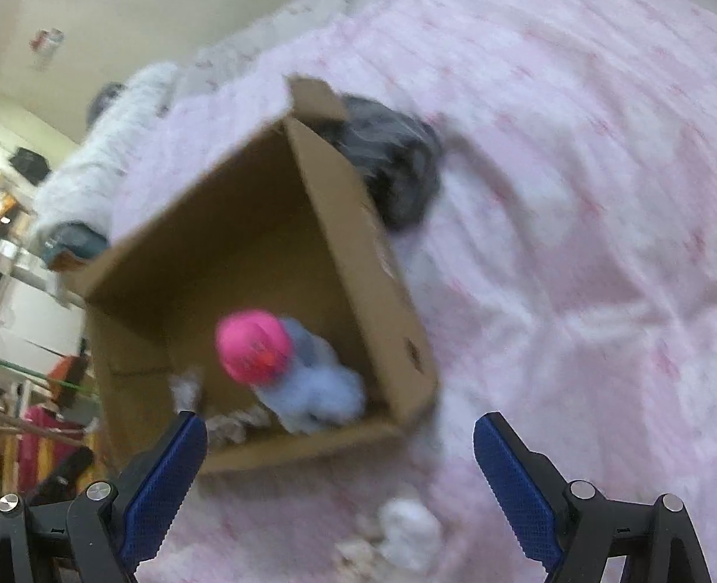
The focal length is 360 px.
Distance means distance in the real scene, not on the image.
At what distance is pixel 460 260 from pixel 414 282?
0.038 m

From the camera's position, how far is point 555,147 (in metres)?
0.236

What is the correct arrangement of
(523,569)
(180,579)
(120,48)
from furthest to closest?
1. (120,48)
2. (180,579)
3. (523,569)

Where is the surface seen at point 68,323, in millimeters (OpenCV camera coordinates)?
(-2270, 201, 2130)

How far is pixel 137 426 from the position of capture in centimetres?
28.7

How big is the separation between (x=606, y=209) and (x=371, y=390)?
8.31 inches

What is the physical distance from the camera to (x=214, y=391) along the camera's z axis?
1.069 ft

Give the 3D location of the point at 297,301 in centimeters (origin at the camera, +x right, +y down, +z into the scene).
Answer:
(-5.1, 0.8, 29.5)

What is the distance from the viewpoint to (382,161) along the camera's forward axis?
0.278 m

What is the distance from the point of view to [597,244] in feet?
0.637

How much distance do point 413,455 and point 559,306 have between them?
0.135m

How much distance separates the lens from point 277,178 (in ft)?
0.800

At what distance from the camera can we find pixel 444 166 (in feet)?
1.002

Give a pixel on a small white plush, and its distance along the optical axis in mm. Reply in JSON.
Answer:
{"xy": [404, 547], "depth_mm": 148}

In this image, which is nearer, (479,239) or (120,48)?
(479,239)

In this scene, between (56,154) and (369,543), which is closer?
(369,543)

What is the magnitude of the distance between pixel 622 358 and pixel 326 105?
264mm

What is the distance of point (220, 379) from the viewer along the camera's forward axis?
0.324 m
